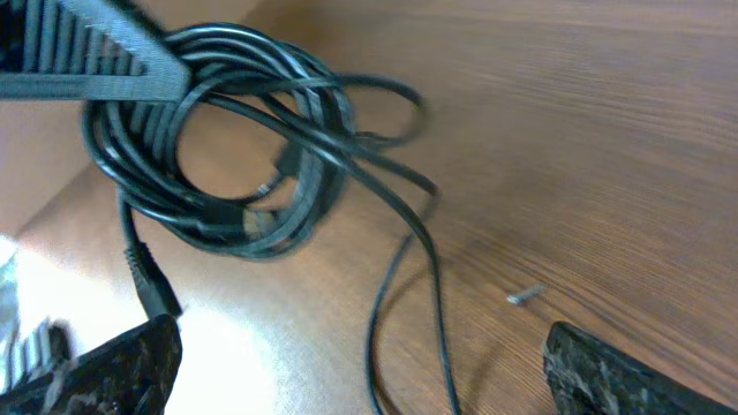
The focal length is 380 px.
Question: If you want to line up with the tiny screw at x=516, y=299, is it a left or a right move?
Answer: right

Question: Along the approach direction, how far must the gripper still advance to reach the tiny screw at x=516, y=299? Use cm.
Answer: around 12.9 cm

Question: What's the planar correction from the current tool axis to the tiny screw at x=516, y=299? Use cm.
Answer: 9.9 cm to the right, 8.8 cm down

